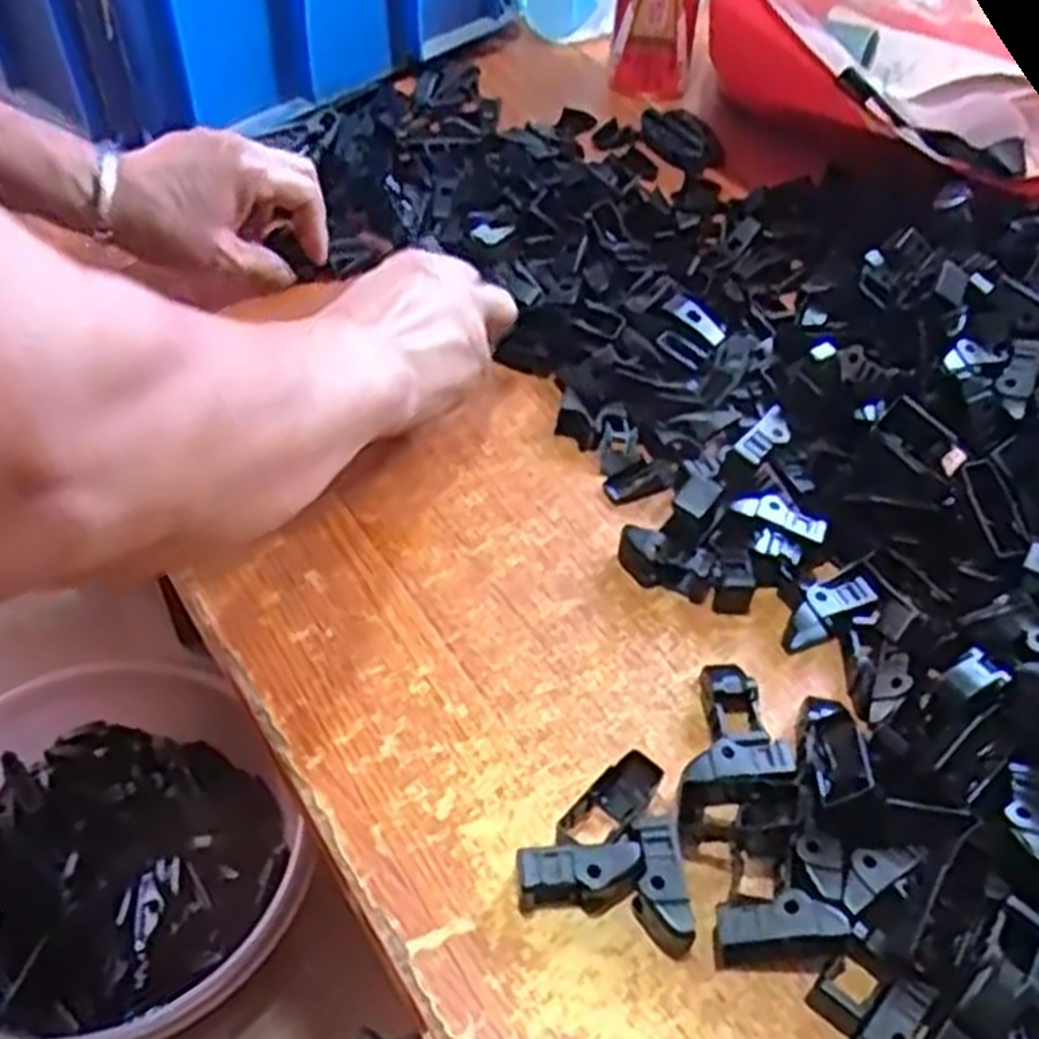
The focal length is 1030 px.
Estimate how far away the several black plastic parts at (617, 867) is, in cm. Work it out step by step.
Edges: (654, 762), (655, 944)
Real span ≈ 7.4 cm
Span in pixels = √((655 − 654)² + (944 − 762)²) = 182 px
Distance = focal length × real span / span in pixels = 1030 × 7.4 / 182 = 41.9 cm
